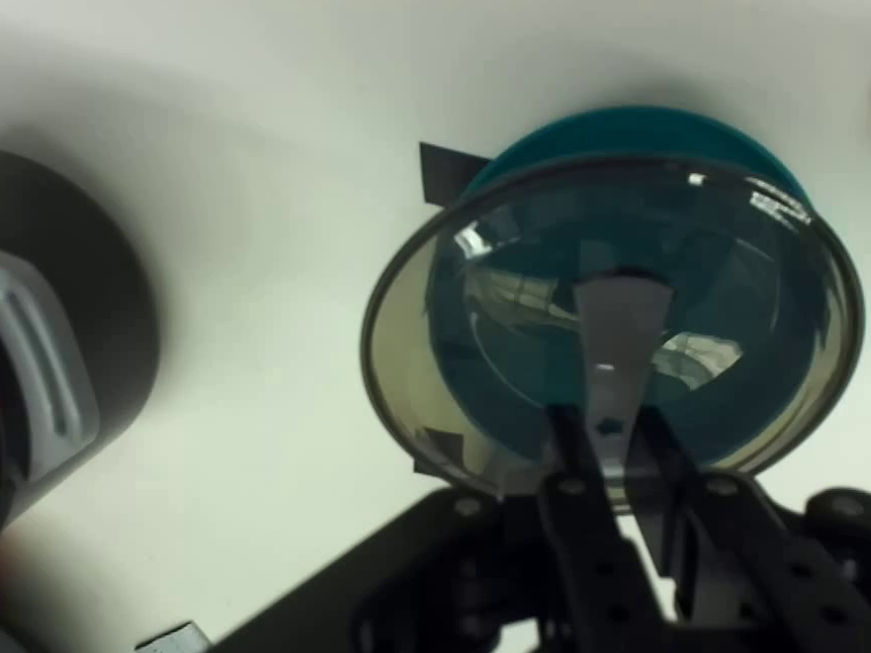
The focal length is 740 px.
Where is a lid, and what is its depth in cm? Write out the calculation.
Pixel: (470, 342)
Edges: (362, 343), (859, 297)
Span in the image = √((859 - 362)² + (343 - 297)²) = 499 px
Physical span ≈ 11.6 cm
Depth = focal length × physical span / span in the image = 740 × 11.6 / 499 = 17.2 cm
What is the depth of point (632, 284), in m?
0.165
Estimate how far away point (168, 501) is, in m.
0.304
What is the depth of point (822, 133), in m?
0.213
